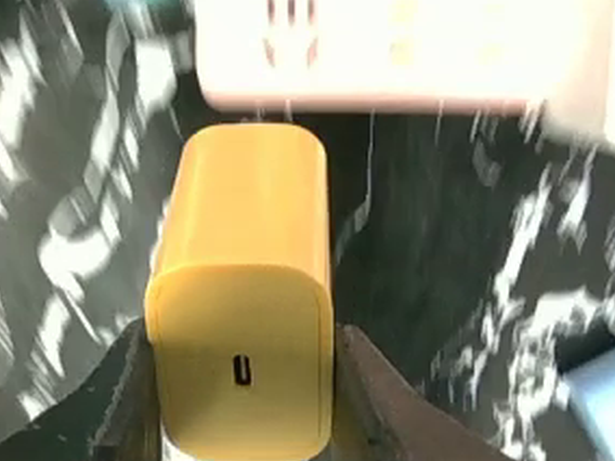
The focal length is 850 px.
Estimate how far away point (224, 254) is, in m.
0.118
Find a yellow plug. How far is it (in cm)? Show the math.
Location: (237, 306)
Edges: (146, 294), (330, 294)
Size in the image = 330 - 146 = 184 px
True size ≈ 2.6 cm
Distance = focal length * true size / size in the image = 850 * 2.6 / 184 = 12.0 cm
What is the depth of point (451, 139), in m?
0.303
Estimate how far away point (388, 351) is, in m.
0.318
